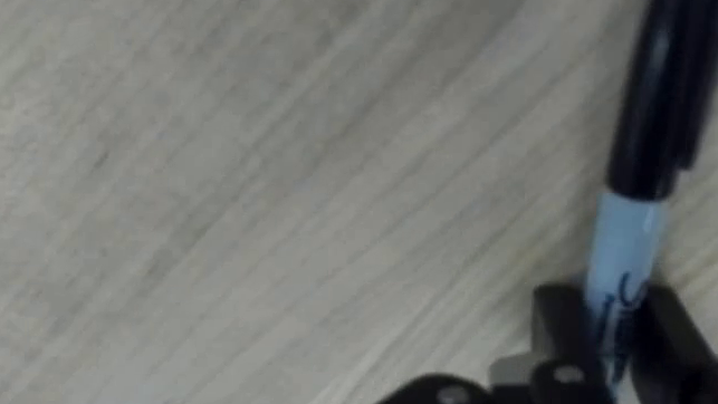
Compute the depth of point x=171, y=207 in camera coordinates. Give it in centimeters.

16.7 centimeters

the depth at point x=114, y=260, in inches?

6.8 inches

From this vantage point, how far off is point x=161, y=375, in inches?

7.3 inches

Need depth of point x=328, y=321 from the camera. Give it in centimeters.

17.3 centimeters

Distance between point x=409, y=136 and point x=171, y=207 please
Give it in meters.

0.049 meters

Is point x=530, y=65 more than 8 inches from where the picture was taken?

no

